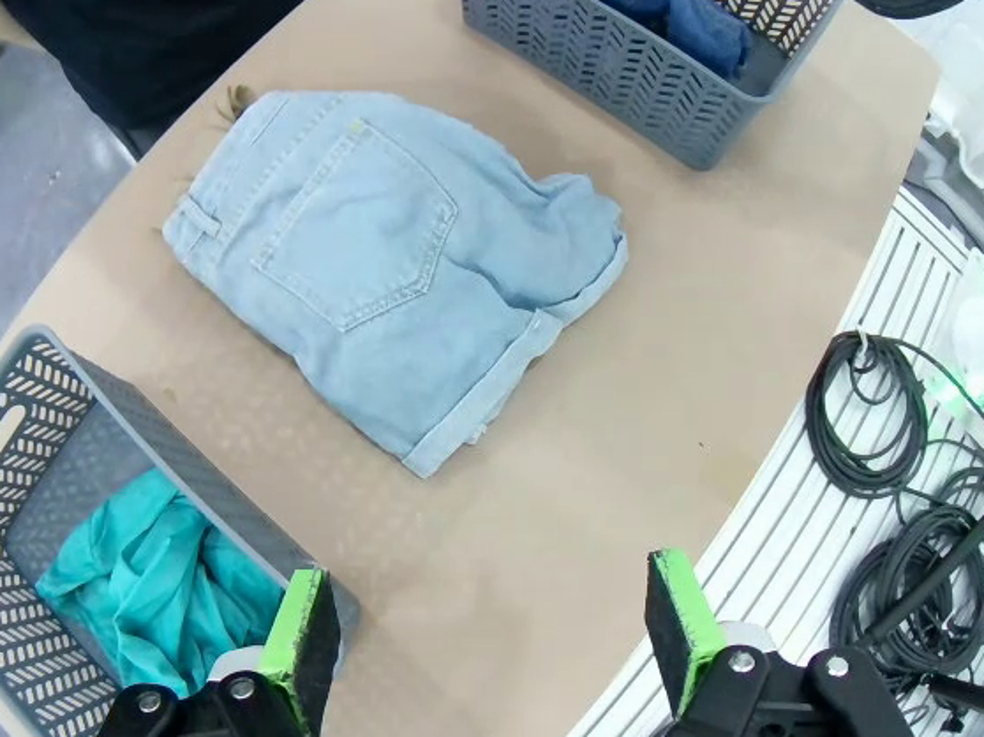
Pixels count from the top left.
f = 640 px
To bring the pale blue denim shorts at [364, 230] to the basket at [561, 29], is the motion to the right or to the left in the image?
Right

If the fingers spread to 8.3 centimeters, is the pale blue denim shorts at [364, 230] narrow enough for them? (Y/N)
N

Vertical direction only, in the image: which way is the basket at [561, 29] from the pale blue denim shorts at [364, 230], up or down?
Up

